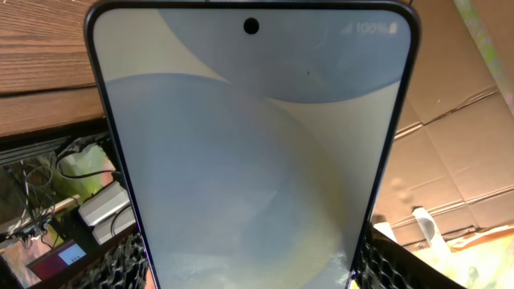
The phone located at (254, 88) lies at roughly 0.063 metres from the camera.
